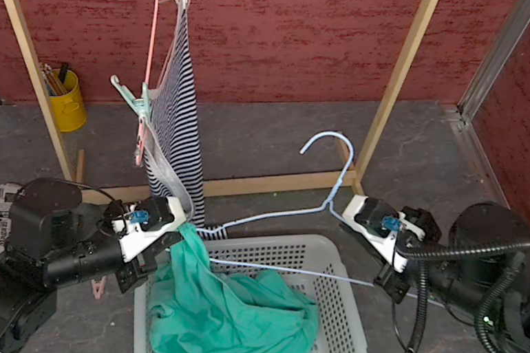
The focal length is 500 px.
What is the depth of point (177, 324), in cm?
74.1
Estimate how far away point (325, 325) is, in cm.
86.3
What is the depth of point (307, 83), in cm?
121.0
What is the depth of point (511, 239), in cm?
44.1
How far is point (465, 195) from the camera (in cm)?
108.0
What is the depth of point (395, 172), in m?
1.113
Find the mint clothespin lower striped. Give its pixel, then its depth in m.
(142, 106), 0.607 m
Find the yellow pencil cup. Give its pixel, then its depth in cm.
(70, 115), 112.3 cm
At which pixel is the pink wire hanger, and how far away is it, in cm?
(139, 155), 59.2 cm
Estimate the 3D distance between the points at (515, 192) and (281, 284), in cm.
60.1
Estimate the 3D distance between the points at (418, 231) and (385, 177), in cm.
56.3
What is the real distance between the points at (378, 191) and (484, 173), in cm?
29.6
